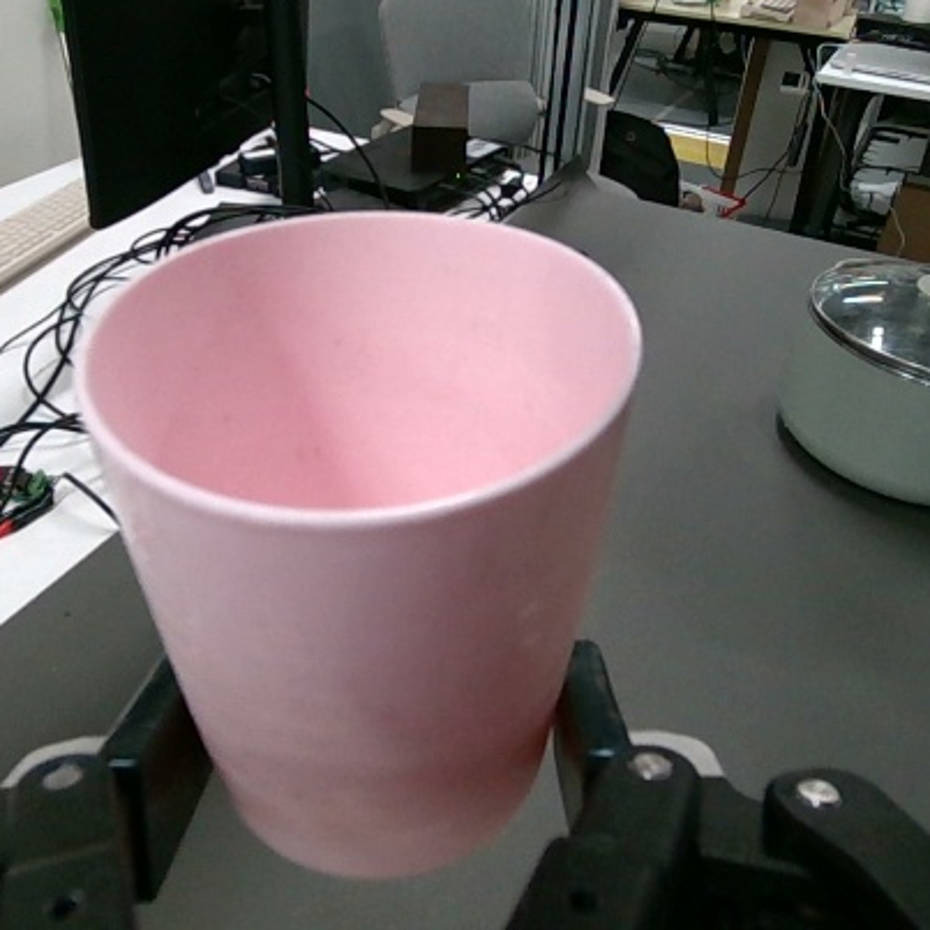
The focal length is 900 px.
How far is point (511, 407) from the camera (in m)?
0.140
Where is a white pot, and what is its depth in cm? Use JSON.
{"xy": [898, 398], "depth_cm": 73.6}
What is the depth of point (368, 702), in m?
0.097
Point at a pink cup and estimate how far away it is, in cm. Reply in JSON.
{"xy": [354, 416], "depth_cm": 15.1}
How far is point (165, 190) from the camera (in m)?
0.959
